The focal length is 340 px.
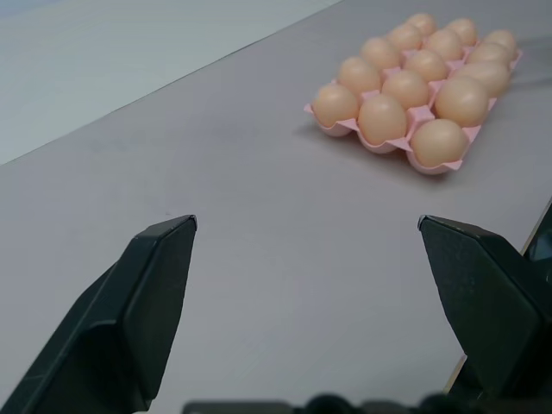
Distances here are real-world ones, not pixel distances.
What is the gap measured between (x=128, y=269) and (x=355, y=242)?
0.191 m

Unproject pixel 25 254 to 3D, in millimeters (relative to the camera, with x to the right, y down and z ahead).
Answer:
(-182, 33, 242)

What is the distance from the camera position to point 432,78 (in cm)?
30.9

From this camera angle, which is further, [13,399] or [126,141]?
[126,141]

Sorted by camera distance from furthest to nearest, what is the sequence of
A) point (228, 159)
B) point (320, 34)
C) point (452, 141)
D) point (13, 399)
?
1. point (320, 34)
2. point (228, 159)
3. point (452, 141)
4. point (13, 399)

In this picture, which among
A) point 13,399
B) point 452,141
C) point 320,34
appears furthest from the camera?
point 320,34

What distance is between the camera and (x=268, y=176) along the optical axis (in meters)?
0.284

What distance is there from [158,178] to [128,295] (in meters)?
0.239

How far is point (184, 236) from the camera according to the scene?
0.090m

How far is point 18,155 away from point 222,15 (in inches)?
13.98

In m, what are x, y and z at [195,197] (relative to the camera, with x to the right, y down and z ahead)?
(-0.064, -0.010, 0.270)

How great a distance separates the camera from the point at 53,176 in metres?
0.295

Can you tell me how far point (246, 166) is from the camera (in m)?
0.291

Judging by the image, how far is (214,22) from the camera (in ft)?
1.630

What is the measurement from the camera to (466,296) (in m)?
0.079

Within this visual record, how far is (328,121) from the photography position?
28.8 centimetres

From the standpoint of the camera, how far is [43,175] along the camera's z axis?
297 mm

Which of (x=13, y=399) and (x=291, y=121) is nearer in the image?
(x=13, y=399)

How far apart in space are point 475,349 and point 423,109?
0.827 feet

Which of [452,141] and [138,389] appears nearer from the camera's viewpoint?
[138,389]

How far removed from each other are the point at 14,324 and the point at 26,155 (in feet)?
0.583

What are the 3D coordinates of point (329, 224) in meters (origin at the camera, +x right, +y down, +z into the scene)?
(0.039, 0.011, 0.249)

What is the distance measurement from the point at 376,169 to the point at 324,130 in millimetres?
56
